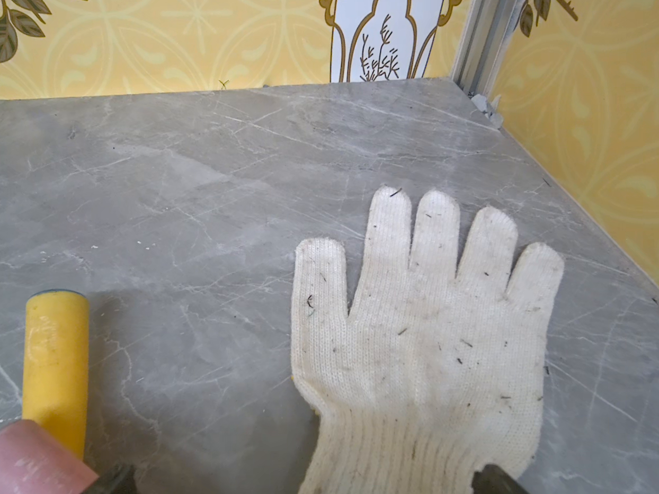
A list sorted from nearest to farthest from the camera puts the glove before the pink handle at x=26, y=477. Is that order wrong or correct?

Wrong

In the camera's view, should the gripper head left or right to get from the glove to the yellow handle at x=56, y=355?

Left

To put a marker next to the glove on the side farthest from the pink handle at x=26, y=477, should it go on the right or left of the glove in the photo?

Right

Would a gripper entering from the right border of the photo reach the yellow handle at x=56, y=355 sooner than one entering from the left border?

No

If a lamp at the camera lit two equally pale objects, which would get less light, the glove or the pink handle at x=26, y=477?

The glove

